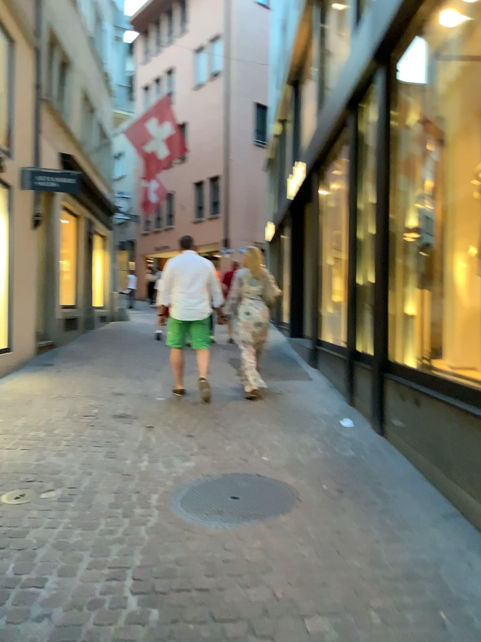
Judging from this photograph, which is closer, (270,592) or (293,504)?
(270,592)

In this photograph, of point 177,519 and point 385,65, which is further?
point 385,65

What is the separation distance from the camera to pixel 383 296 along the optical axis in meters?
4.24

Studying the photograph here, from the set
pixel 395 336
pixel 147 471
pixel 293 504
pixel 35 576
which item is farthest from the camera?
pixel 395 336

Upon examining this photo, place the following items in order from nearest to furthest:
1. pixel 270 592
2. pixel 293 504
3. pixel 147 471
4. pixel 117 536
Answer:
pixel 270 592 → pixel 117 536 → pixel 293 504 → pixel 147 471

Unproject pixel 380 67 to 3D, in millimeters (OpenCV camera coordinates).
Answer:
(1151, -2003, 4340)

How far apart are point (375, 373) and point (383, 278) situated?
30.1 inches

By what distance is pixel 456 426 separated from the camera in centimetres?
286

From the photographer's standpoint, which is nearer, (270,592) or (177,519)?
(270,592)

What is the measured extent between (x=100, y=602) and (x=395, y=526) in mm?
1420

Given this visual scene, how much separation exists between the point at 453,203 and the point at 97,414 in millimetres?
3371

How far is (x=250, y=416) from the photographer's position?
4609mm

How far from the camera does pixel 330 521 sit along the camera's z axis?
2691 mm

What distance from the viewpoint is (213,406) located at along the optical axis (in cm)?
495

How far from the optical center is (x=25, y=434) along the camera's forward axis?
410 cm

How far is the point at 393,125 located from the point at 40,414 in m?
3.83

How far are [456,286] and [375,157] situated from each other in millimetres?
1227

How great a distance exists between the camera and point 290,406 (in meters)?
4.86

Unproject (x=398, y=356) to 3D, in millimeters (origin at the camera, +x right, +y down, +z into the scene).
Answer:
(1241, 329, 4164)

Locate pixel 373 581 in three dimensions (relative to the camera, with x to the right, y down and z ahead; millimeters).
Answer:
(546, 1091, 2174)

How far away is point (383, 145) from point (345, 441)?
93.4 inches

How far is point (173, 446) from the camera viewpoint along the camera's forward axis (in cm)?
391

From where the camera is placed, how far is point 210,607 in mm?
2043
